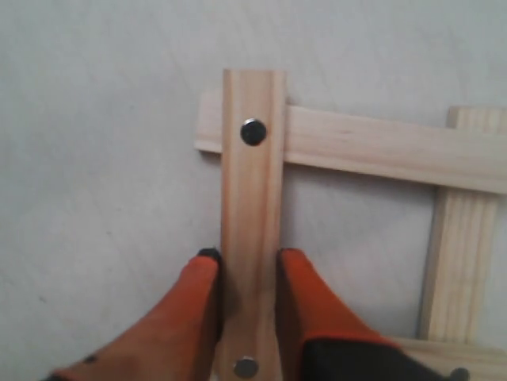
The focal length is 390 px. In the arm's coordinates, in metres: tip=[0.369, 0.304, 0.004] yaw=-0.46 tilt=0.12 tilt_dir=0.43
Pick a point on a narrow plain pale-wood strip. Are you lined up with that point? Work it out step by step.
Narrow plain pale-wood strip: pixel (405, 151)
Where the gripper would land: (250, 278)
Error right in the picture ≈ 0.047 m
Error up in the picture ≈ 0.039 m
Picture right, in the arm's axes = (cos(yaw), sin(yaw)) = (cos(-0.46), sin(-0.46)) = (0.896, -0.444)
Picture up, in the arm's axes = (-sin(yaw), cos(yaw)) = (0.444, 0.896)
Move = error right × picture right + error up × picture up = 0.047 × (0.896, -0.444) + 0.039 × (0.444, 0.896) = (0.059, 0.014) m
New position = tip + move = (0.369, 0.304) + (0.059, 0.014) = (0.428, 0.318) m
Distance to move = √(0.059² + 0.014²) = 0.061 m
Lined up (within 0.02 m)? 0.061 ≥ 0.02, so no
